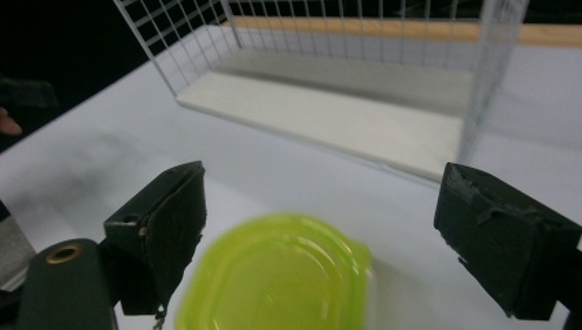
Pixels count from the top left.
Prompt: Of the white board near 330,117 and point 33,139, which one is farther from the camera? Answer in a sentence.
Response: In this photo, of point 33,139 and the white board near 330,117, the more distant one is point 33,139.

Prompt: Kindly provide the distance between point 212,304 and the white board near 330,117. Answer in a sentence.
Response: The straight-line distance between point 212,304 and the white board near 330,117 is 8.9 in.

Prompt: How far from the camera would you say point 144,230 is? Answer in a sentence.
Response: Point 144,230 appears at a camera distance of 2.5 in.

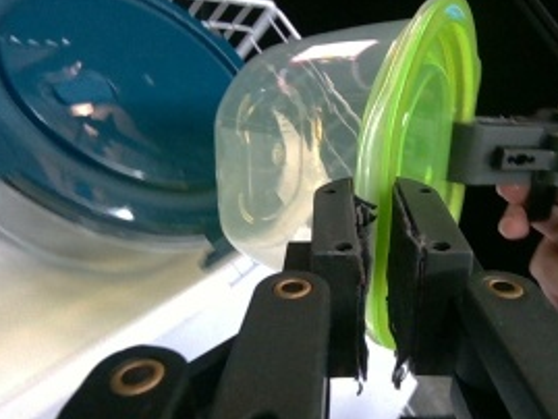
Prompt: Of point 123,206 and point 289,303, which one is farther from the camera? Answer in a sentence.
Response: In this photo, of point 289,303 and point 123,206, the more distant one is point 123,206.

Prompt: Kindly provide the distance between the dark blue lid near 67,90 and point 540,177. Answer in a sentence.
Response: The straight-line distance between the dark blue lid near 67,90 and point 540,177 is 7.5 in.

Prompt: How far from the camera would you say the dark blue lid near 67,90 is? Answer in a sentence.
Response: The dark blue lid near 67,90 appears at a camera distance of 7.1 in.

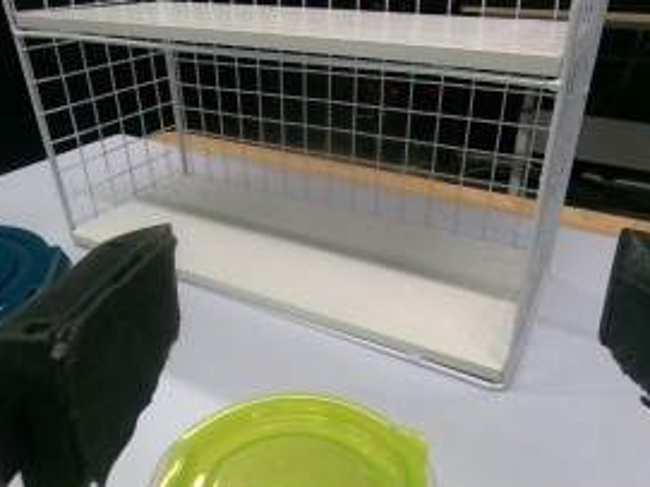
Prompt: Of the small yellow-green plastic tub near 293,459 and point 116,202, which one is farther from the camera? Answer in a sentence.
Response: In this photo, of point 116,202 and the small yellow-green plastic tub near 293,459, the more distant one is point 116,202.

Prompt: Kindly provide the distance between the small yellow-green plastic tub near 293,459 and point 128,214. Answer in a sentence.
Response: The straight-line distance between the small yellow-green plastic tub near 293,459 and point 128,214 is 14.4 in.

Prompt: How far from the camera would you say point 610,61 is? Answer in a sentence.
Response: Point 610,61 appears at a camera distance of 70.9 in.

